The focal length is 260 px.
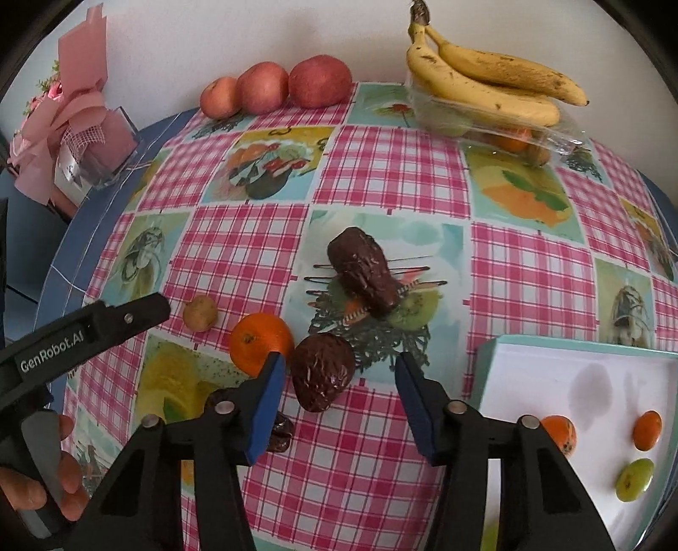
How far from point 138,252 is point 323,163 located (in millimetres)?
217

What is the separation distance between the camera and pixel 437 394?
0.267 feet

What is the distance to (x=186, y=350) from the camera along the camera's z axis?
0.171m

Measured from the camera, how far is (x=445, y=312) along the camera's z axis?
155mm

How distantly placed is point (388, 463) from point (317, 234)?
0.526 ft

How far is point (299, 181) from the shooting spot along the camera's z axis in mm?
208

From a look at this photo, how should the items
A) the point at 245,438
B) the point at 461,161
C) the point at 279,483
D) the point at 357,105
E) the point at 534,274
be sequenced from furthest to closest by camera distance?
the point at 357,105 > the point at 461,161 > the point at 534,274 > the point at 279,483 > the point at 245,438

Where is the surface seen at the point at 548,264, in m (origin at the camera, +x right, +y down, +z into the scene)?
(0.158, -0.020, 0.148)

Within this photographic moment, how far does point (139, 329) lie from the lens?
11.1 cm

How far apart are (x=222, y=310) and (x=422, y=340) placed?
140mm

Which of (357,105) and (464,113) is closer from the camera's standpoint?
(464,113)

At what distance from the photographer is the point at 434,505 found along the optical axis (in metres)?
0.110

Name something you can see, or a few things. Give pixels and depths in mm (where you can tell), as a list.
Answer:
- pink bow [83, 109]
- pink checked tablecloth [381, 178]: 195 mm

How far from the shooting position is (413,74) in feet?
0.534

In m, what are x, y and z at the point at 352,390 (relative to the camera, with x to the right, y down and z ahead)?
(0.009, 0.059, 0.146)

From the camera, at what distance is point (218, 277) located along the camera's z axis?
0.621 ft

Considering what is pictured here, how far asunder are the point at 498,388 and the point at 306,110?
347 millimetres

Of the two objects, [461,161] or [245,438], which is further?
[461,161]
